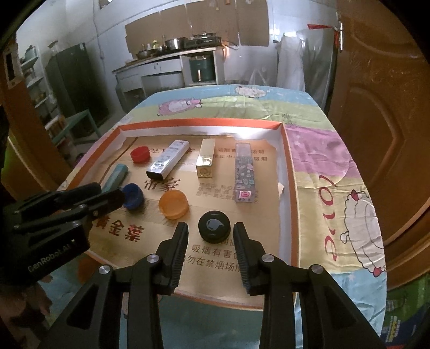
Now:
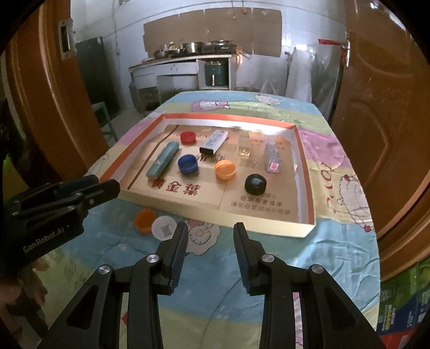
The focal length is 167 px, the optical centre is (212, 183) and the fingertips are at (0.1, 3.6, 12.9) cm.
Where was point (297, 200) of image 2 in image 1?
[280, 248]
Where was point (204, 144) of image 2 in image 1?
[152, 166]
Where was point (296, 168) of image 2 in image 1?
[281, 191]
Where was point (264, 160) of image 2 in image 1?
[233, 182]
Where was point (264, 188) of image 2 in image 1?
[226, 232]
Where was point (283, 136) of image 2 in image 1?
[266, 139]
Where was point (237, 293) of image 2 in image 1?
out of view
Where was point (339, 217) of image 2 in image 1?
[341, 265]
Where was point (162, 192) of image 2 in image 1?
[105, 234]
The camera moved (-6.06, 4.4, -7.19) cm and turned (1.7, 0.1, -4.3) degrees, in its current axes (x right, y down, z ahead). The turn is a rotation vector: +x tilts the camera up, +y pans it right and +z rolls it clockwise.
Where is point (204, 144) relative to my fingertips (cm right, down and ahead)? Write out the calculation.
Match in image 1: (152, 166)
Lens distortion: small
Without the rotation = (152, 166) rotated by (-1.7, -0.1, 4.3) degrees = (153, 167)
Parallax in x = 153 - 204 = -51 px
Pixels from centre = 153 - 212 = -59 px
Depth = (focal length × move right - pixels from centre × move ahead) / parallax = (167 × (-6.06) - (-59) × (-7.19)) / (-51) = (-1012.02 - 424.21) / (-51) = -1436.23 / (-51) = 28.2 cm
Right of the camera ≈ -1.4 cm
Down from the camera ≈ -6.7 cm
From the fingertips = (right, down, depth) - fingertips = (-1.4, -6.7, 28.2) - (0.1, 3.6, 12.9) = (-1.5, -10.3, 15.3) cm
Between the fingers? no
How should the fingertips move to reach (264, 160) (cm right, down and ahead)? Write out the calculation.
Match in image 1: (233, 182)
Lens distortion: too large to triangulate
Estimated depth ≈ 26.1 cm
Right of the camera ≈ 8.5 cm
Down from the camera ≈ -3.9 cm
From the fingertips = (right, down, depth) - fingertips = (8.5, -3.9, 26.1) - (0.1, 3.6, 12.9) = (8.4, -7.5, 13.2) cm
Between the fingers? no
